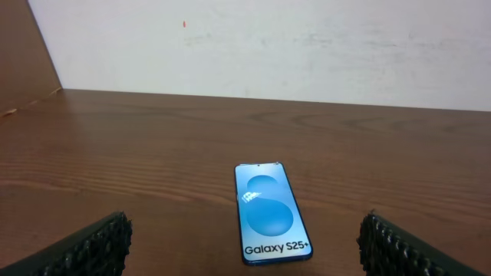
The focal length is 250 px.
Q: How far past the fingertips, in the pointing direction, is the phone at 271,212? Round it.
A: about 0.16 m
Q: How far does the phone at 271,212 sit to either side of the jaws? Round it.
A: 0.03 m right
